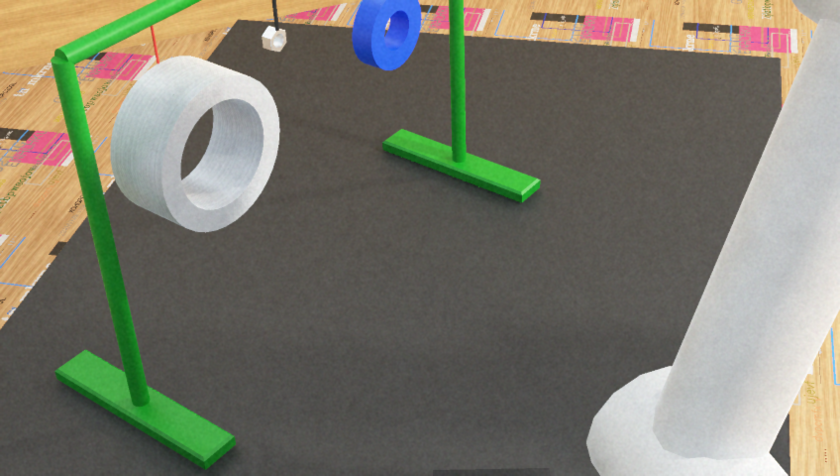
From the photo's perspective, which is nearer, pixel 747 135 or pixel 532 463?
pixel 532 463

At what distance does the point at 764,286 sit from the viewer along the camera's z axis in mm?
588

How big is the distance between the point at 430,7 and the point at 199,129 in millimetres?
1914

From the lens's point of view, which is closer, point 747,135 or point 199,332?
point 199,332

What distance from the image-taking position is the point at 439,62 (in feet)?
4.323

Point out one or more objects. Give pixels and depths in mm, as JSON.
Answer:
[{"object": "nut", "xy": [273, 39], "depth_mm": 872}]

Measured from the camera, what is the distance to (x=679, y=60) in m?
1.302

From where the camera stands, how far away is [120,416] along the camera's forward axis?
888 millimetres

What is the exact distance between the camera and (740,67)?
128.5cm

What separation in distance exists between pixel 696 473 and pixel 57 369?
0.507m

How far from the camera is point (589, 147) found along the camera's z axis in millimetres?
1169

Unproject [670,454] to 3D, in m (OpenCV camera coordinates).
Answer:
(0.133, 0.115, 0.647)

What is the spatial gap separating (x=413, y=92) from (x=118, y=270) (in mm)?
521

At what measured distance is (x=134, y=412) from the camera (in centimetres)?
88.0

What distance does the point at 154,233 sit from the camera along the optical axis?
107.9 centimetres

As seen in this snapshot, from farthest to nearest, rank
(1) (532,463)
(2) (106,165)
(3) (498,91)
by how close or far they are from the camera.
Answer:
(2) (106,165) → (3) (498,91) → (1) (532,463)

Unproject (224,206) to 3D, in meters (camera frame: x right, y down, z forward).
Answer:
(-0.131, -0.021, 0.816)

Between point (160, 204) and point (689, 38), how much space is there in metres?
2.294
